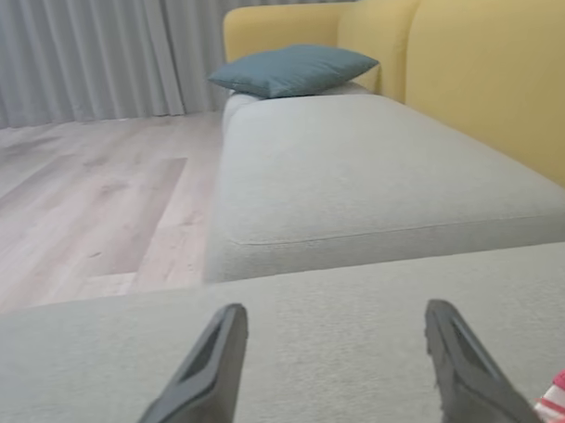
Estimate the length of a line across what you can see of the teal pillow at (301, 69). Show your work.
Real size ≈ 65.3 cm
Endpoints: (209, 77), (377, 64)
Size in the image = sqrt((377 - 209)^2 + (77 - 64)^2) = 169 px
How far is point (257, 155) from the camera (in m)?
0.86
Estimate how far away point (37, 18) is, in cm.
302.8
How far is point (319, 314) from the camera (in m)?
0.35
